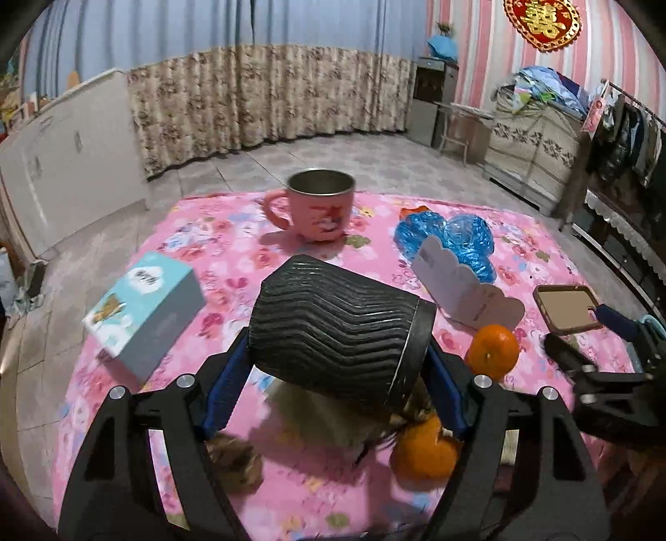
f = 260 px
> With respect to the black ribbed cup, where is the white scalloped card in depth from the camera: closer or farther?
farther
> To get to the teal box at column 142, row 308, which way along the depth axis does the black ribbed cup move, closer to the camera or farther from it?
farther
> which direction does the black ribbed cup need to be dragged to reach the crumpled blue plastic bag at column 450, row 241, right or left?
right
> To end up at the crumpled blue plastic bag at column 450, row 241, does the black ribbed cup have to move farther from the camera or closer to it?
farther
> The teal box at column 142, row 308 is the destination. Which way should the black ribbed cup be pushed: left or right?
left
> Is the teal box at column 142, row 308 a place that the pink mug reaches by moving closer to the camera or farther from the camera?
closer
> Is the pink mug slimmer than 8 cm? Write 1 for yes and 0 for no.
0
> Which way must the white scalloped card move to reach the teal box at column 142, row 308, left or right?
left
